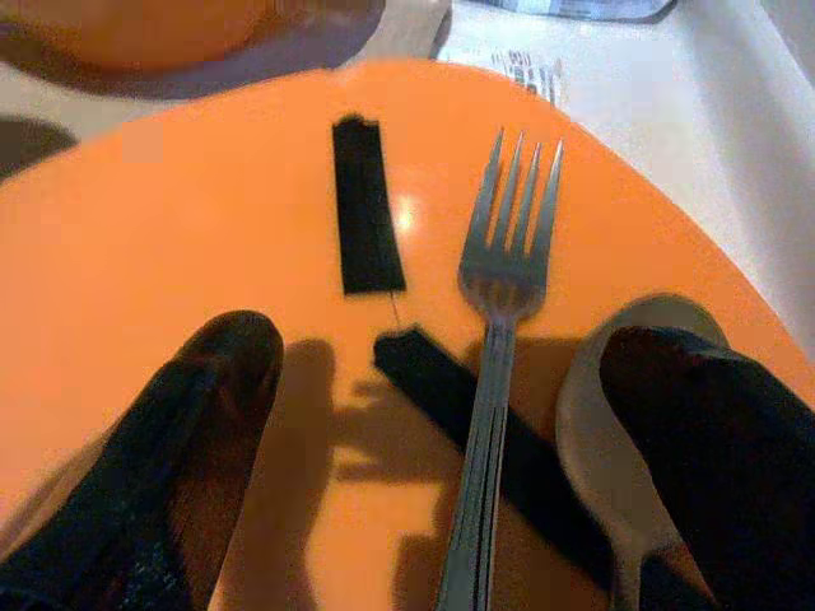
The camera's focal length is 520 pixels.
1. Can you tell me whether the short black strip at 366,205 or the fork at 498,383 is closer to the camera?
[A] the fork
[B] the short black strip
[A] the fork
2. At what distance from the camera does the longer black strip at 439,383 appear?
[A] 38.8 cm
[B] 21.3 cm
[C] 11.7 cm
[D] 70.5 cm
[C] 11.7 cm
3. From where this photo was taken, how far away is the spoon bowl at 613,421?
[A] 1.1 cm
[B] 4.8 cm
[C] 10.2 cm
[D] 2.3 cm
[C] 10.2 cm
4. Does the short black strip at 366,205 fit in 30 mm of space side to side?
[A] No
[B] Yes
[B] Yes
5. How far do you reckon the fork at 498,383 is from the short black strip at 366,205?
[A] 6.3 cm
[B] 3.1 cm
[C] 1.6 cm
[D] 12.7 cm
[A] 6.3 cm
